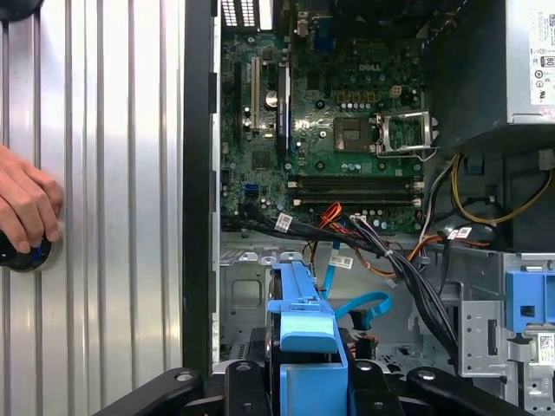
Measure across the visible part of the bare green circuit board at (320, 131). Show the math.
Physical size ~ 19.7 cm
Edges: (317, 213), (324, 52)
Size in the image = sqrt((324 - 317)**2 + (213 - 52)**2) = 161 px
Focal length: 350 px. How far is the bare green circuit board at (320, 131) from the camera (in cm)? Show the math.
Depth = focal length * physical size / size in the image = 350 * 19.7 / 161 = 42.8 cm
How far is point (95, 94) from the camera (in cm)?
42.9
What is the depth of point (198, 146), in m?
0.257
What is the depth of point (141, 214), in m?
0.429
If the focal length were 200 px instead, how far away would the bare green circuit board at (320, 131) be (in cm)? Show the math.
Depth = focal length * physical size / size in the image = 200 * 19.7 / 161 = 24.5 cm
